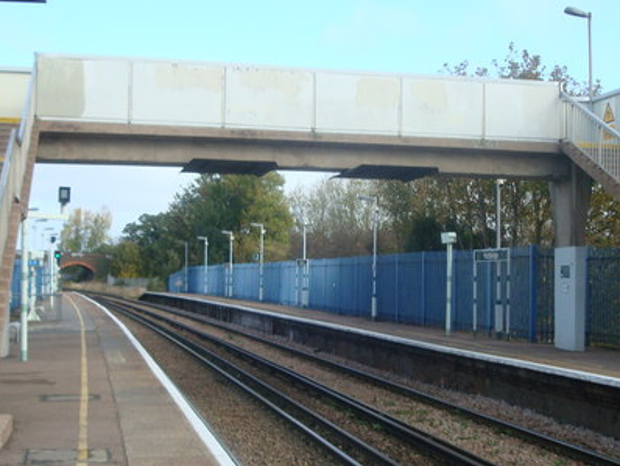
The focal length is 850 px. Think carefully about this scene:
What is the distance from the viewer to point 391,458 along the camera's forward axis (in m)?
9.69

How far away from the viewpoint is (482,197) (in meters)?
37.0

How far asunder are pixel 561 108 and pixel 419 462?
45.0 feet

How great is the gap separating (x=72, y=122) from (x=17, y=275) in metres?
10.7

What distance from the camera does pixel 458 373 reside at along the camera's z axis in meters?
16.3

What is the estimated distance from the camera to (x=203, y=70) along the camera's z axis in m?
20.3

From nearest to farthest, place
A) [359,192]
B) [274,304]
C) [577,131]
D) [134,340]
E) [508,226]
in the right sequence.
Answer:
[577,131], [134,340], [508,226], [274,304], [359,192]

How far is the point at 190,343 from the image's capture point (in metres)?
25.6

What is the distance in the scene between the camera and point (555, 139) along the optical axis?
69.3 ft

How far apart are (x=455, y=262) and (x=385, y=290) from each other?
6.04 metres

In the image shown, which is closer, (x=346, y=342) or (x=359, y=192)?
(x=346, y=342)

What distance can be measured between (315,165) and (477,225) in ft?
61.8

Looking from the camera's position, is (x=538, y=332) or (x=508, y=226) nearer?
(x=538, y=332)

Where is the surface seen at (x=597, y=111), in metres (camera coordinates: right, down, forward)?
(6.91, -2.92, 20.48)

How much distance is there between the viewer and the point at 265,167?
856 inches

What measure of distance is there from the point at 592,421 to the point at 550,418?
1092 mm

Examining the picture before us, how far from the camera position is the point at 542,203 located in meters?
36.0

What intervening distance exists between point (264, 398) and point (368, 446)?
15.4 feet

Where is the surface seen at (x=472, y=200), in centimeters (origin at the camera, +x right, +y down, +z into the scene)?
(717, -143, 3744)

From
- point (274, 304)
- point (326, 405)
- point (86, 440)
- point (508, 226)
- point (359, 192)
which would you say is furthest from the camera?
point (359, 192)

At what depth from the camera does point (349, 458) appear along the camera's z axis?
30.2 ft

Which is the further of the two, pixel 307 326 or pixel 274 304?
pixel 274 304

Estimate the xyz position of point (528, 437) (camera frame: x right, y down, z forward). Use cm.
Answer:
(285, 266, 1094)
